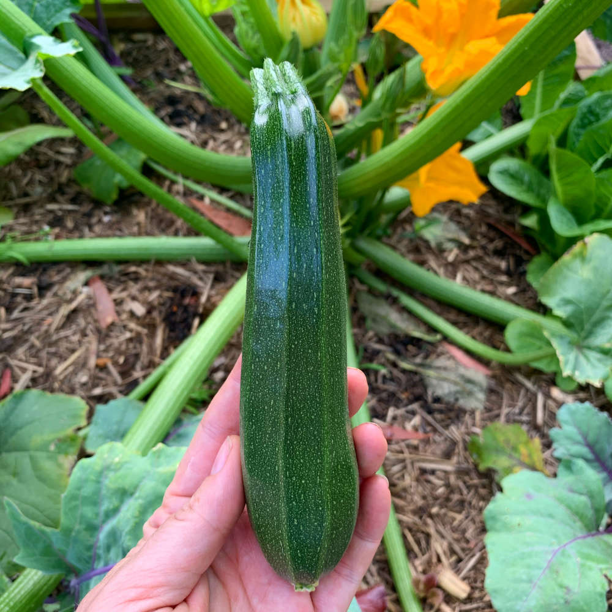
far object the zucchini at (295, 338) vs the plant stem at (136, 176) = plant stem
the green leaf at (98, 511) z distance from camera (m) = 0.406
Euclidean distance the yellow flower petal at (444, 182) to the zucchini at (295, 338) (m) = 0.190
